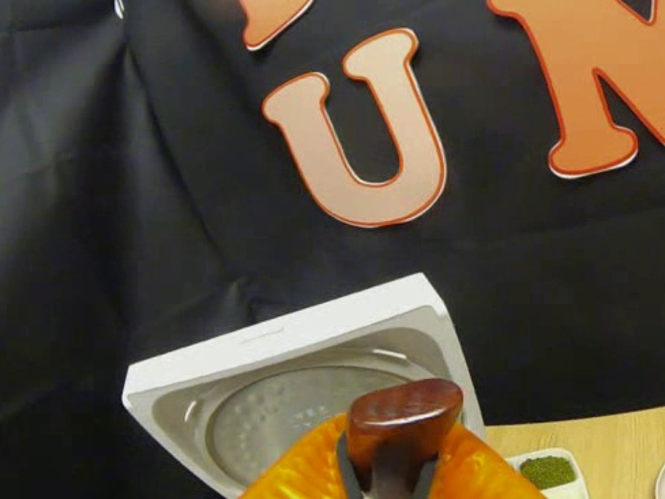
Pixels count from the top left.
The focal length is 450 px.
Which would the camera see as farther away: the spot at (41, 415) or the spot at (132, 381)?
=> The spot at (41, 415)
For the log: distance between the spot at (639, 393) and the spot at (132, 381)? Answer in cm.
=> 71.9 cm
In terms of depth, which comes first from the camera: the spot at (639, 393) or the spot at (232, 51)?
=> The spot at (639, 393)
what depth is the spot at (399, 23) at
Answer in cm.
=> 54.1 cm
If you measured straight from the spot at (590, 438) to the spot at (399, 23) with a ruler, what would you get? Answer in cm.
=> 72.7 cm
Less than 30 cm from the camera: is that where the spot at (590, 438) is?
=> No
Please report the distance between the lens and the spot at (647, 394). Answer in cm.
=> 54.8 cm
